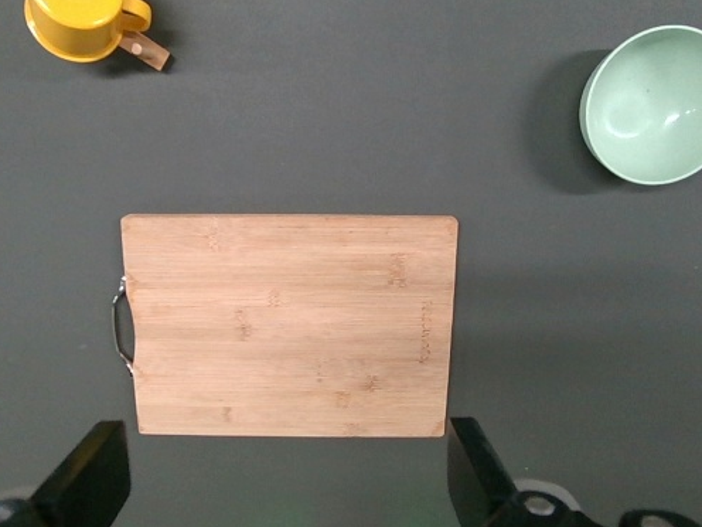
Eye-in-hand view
In this photo, of the spot at (13, 516) and the spot at (473, 55), the one closer to the camera is the spot at (13, 516).
From where the picture was taken, the spot at (154, 272) is about 544 mm away.
The distance from the camera to the spot at (430, 23) is 509 mm.
The distance from the camera to the spot at (101, 327) is 568 mm.
The z-distance from the camera to the spot at (201, 191) is 538 mm.
The camera's distance to the spot at (370, 126) comes out to 530 mm.
